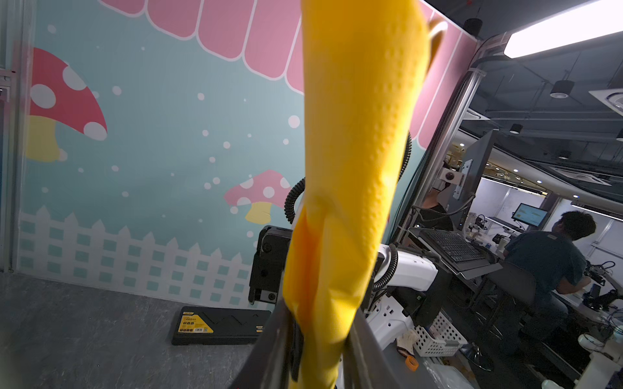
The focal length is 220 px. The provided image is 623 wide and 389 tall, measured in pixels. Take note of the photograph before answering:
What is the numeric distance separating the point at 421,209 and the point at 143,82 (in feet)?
2.60

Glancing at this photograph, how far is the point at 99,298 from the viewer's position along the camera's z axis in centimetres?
54.6

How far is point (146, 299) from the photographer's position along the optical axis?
59.1 centimetres

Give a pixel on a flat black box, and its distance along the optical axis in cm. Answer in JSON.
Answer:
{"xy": [218, 325], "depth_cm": 57.4}

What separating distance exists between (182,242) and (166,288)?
0.15 meters

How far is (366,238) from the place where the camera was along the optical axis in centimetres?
6.4

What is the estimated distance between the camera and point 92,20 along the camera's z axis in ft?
1.52

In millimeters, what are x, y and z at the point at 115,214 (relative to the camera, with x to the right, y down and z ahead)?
(-529, 66, 573)

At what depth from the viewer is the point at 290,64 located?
54.1 cm

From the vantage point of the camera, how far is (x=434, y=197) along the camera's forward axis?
717mm

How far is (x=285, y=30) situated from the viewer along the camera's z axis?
0.52 m

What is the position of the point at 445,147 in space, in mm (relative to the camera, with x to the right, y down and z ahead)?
(385, -112, 646)

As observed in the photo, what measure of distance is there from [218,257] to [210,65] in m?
0.49

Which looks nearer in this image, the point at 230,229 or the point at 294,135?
the point at 294,135

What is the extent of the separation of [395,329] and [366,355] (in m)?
0.45

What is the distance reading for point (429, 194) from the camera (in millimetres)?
698

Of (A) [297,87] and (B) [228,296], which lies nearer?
(A) [297,87]

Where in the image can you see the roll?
(354, 169)
